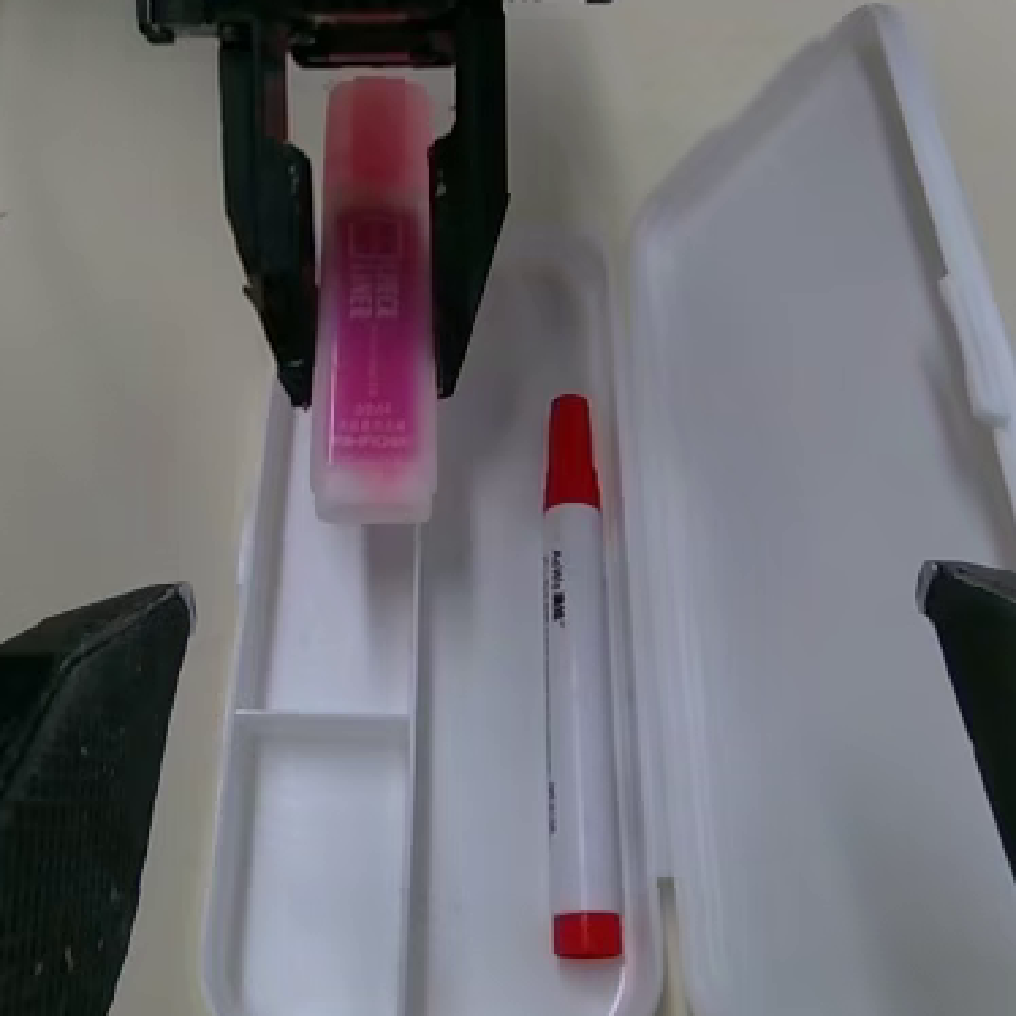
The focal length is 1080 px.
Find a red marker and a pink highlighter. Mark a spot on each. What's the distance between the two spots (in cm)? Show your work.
Red marker: pixel (577, 647), depth ≈ 23.0 cm
Pink highlighter: pixel (373, 455), depth ≈ 21.6 cm
Difference in the image plane ≈ 5.9 cm
Depth difference = 23.0 - 21.6 = 1.4 cm
Straight-line distance = √(difference in the image plane² + depth difference²) = √(5.9² + 1.4²) = 6.1 cm
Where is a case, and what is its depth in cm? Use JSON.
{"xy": [802, 387], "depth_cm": 21.2}
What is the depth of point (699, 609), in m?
0.229
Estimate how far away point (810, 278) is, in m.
0.216
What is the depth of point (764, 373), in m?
0.225
